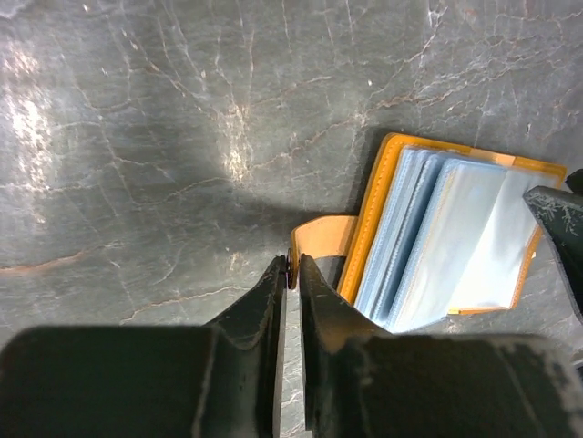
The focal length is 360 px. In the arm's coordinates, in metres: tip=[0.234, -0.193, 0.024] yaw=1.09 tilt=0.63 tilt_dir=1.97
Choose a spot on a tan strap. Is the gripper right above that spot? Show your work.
Tan strap: at (324, 236)
Where the gripper would land: (277, 250)
Offset right in the picture ~ 0.023 m
Offset up in the picture ~ 0.003 m
Picture right, in the arm's axes = (cos(yaw), sin(yaw)) = (cos(1.09), sin(1.09)) = (0.462, 0.887)
Picture up, in the arm's axes = (-sin(yaw), cos(yaw)) = (-0.887, 0.462)
Move = offset right * picture right + offset up * picture up = 0.023 * (0.462, 0.887) + 0.003 * (-0.887, 0.462) = (0.008, 0.022) m
Goal = tip + move = (0.234, -0.193) + (0.008, 0.022) = (0.242, -0.171) m
Length of the move = sqrt(0.008**2 + 0.022**2) = 0.023 m
Lined up (within 0.02 m)? 0.023 >= 0.02, so no
